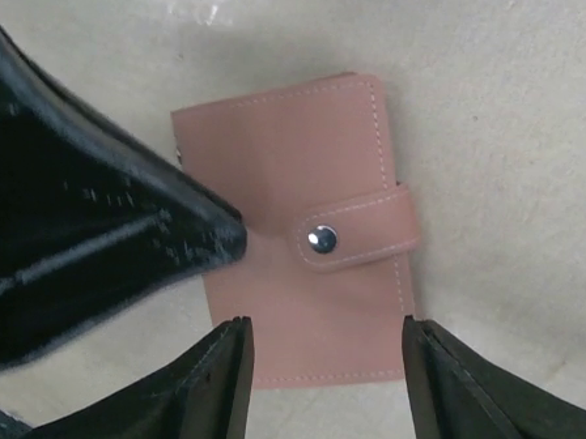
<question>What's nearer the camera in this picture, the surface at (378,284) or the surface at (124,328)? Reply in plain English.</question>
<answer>Between the surface at (124,328) and the surface at (378,284), the nearer to the camera turns out to be the surface at (378,284).</answer>
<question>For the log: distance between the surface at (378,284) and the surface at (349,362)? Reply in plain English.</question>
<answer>The distance separating the surface at (378,284) and the surface at (349,362) is roughly 30 mm.</answer>
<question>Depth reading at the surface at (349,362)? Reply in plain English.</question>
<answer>From the viewpoint of this photo, the surface at (349,362) is 200 mm away.</answer>
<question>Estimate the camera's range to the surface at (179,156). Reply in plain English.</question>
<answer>The surface at (179,156) sits 216 mm from the camera.</answer>
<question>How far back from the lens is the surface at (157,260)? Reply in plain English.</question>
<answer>The distance between the lens and the surface at (157,260) is 160 mm.</answer>
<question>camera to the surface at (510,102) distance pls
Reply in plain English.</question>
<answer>From the lens, the surface at (510,102) is about 184 mm away.</answer>
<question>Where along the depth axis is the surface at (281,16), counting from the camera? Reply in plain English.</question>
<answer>The surface at (281,16) lies at roughly 203 mm from the camera.</answer>
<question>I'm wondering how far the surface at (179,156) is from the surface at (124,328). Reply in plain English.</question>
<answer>The surface at (124,328) and the surface at (179,156) are 82 mm apart.</answer>
